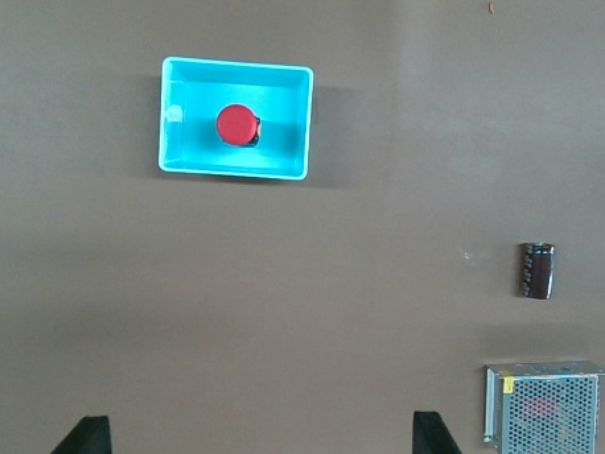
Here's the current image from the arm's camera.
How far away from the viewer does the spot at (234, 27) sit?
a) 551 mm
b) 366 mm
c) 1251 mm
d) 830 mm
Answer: a
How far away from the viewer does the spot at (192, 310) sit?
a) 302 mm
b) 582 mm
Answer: b
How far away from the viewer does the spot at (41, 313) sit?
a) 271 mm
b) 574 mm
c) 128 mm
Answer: b
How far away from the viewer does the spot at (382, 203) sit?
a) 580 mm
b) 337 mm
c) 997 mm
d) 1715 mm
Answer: a
